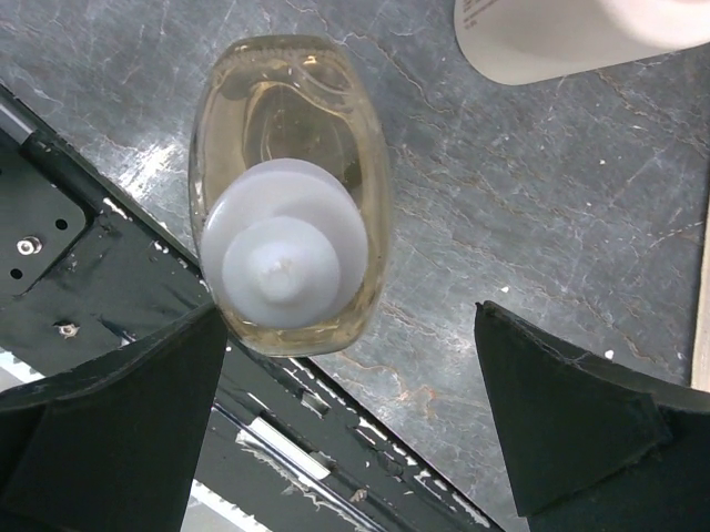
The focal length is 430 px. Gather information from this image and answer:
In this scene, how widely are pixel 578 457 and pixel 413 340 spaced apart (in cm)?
20.3

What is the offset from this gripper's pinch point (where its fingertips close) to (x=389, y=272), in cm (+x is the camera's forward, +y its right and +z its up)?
(12.1, 2.4, 1.4)

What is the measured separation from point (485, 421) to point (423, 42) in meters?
0.253

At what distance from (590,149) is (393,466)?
25.1 cm

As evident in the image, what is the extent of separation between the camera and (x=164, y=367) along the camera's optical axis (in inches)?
3.93

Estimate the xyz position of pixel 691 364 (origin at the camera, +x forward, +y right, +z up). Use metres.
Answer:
(0.313, 0.246, -0.071)

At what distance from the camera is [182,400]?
11.0 cm

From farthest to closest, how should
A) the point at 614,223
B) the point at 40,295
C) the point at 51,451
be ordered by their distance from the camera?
the point at 614,223 > the point at 40,295 > the point at 51,451

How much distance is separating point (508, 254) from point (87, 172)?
25.1 centimetres

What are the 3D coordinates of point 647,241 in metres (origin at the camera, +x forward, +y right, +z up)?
(0.280, 0.191, 0.017)

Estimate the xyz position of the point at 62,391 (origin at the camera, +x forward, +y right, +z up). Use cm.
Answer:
(7.5, -5.1, -2.2)

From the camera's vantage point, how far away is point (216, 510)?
308mm

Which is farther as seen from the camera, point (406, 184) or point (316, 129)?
point (406, 184)

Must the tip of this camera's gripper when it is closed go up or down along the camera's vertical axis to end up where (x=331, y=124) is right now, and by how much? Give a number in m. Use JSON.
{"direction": "up", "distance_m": 0.052}

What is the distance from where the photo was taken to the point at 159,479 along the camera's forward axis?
3.83 inches

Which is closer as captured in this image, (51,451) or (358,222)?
(51,451)

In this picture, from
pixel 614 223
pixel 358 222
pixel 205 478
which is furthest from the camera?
pixel 205 478

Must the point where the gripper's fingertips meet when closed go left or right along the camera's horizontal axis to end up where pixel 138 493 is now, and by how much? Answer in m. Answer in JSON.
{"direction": "left", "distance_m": 0.043}

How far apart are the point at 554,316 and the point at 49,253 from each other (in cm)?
31.1

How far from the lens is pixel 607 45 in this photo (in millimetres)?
142

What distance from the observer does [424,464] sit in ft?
1.044

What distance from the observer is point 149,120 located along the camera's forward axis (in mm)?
231

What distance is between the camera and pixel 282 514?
31.4 centimetres

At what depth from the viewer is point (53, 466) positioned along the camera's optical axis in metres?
0.063

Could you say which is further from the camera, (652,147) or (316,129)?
(652,147)

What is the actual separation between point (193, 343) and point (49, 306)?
190 millimetres

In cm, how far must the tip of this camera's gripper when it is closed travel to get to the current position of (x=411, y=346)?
14.7
